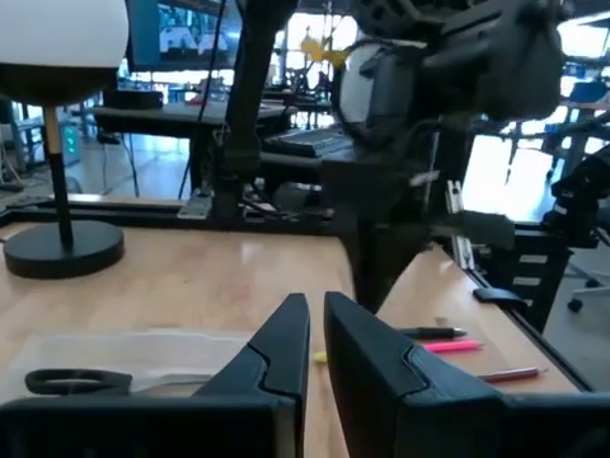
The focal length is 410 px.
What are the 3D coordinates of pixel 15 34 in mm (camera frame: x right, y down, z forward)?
(-294, -197, 396)

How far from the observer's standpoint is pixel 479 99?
248mm

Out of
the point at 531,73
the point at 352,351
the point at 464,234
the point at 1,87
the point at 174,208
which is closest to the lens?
the point at 352,351

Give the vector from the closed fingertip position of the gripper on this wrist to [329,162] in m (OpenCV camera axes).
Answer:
(0.014, -0.064, 0.162)

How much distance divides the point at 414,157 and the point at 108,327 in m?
0.342

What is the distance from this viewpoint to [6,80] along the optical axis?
16.57 inches

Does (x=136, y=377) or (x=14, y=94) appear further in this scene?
(x=14, y=94)

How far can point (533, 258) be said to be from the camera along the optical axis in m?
0.754

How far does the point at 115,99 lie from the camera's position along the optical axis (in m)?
1.198

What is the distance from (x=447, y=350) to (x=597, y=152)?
534mm

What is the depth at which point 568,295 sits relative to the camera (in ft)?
8.404

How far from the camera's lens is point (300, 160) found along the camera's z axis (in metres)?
1.019

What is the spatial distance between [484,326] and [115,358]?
1.308ft

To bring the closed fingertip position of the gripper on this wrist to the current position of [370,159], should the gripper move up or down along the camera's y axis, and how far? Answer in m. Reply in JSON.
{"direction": "up", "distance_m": 0.070}

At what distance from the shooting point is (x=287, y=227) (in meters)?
0.718

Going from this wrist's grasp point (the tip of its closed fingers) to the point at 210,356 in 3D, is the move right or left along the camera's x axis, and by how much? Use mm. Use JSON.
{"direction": "left", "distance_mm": 91}

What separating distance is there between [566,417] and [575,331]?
258.0cm

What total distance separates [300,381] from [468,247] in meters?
0.641

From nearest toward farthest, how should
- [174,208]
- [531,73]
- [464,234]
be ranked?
[531,73], [464,234], [174,208]

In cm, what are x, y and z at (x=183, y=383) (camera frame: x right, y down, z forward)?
(-10.4, 13.2, 34.3)

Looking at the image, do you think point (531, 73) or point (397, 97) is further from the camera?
point (397, 97)

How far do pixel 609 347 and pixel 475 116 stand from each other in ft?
7.633

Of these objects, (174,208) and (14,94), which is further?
(174,208)

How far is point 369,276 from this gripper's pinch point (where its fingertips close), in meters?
0.218

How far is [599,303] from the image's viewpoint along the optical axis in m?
2.500

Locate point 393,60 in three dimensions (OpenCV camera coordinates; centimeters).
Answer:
(6.2, -12.0, 29.8)

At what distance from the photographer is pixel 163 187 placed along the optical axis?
3100 mm
